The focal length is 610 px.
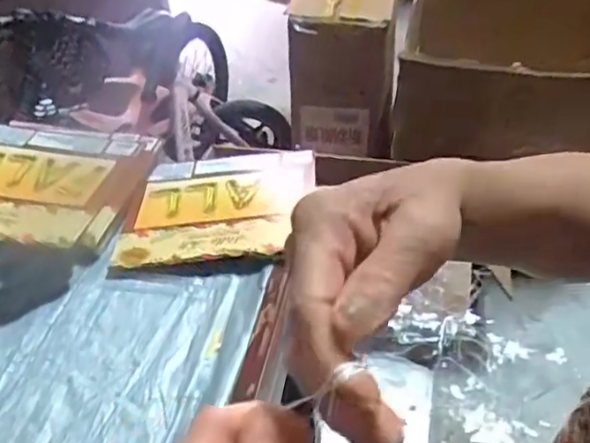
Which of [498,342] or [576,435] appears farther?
[498,342]

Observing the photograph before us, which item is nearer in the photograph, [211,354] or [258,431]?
[258,431]

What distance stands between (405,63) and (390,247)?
1.182m

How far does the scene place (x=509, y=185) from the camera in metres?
0.360

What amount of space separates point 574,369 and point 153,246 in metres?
1.105

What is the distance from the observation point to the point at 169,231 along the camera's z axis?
0.581 meters

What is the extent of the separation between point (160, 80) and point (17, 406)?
1.251 metres

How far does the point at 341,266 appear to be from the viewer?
0.834 ft

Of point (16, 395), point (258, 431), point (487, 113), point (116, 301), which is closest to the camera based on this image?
point (258, 431)

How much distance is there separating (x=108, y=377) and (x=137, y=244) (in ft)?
0.458

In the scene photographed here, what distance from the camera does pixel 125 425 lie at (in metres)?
0.443

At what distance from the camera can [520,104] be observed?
1284 millimetres

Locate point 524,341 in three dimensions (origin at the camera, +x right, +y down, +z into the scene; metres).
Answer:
(0.501, 0.263, 1.329)

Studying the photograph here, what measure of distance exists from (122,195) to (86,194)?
0.034 metres

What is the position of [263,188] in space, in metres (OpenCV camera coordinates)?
(-0.033, -0.034, 0.634)

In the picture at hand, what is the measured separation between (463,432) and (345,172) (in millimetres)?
625

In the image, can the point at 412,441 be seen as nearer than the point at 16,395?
No

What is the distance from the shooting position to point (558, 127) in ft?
4.367

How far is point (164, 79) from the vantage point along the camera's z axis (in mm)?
1612

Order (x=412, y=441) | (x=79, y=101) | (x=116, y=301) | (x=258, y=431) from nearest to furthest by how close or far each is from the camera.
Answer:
(x=258, y=431), (x=116, y=301), (x=412, y=441), (x=79, y=101)

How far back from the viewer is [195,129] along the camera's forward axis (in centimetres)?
170.7

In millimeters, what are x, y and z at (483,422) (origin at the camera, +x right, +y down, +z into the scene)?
(379, 403, 1223)

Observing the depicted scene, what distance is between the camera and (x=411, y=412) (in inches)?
42.51
